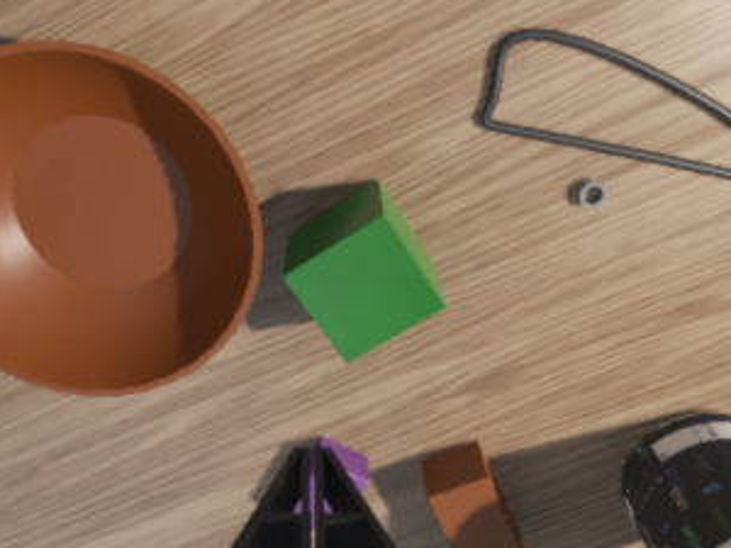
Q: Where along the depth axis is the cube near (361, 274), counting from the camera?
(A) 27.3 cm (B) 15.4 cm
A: A
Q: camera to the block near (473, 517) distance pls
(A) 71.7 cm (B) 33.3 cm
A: B
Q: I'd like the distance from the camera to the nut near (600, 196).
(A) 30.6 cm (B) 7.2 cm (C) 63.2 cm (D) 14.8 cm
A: A
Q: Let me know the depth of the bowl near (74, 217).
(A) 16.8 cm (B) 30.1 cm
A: B
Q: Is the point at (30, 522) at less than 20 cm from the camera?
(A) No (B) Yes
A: A
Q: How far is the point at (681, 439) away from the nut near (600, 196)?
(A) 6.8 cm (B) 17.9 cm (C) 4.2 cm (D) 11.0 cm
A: D
